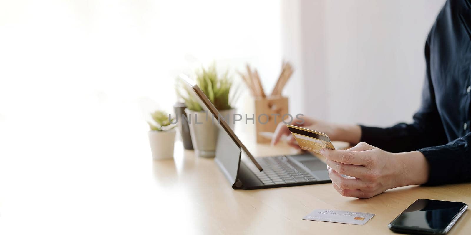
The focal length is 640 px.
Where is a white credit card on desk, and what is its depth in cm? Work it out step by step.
Pixel: (339, 216)
Edge pixels: (304, 216), (374, 216)
Size in the image = 374 − 304 = 70 px
True size ≈ 8.5 cm
Distance = focal length × true size / size in the image = 640 × 8.5 / 70 = 77.7 cm
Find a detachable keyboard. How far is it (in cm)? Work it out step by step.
Pixel: (280, 171)
Edge pixels: (248, 166), (316, 179)
Size in the image = √((316 − 248)² + (179 − 166)²) = 69 px
True size ≈ 10.9 cm
Distance = focal length × true size / size in the image = 640 × 10.9 / 69 = 101.1 cm
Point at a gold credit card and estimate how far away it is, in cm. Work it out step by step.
Pixel: (310, 139)
Edge pixels: (286, 126), (334, 149)
Size in the image = √((334 − 286)² + (149 − 126)²) = 53 px
True size ≈ 6.8 cm
Distance = focal length × true size / size in the image = 640 × 6.8 / 53 = 82.1 cm
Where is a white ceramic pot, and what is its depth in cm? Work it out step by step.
Pixel: (206, 130)
Edge pixels: (196, 154), (219, 111)
Size in the image = √((219 − 196)² + (154 − 111)²) = 49 px
True size ≈ 8.9 cm
Distance = focal length × true size / size in the image = 640 × 8.9 / 49 = 116.2 cm
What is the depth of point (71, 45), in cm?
150.9
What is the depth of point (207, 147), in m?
1.14
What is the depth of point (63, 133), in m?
1.55
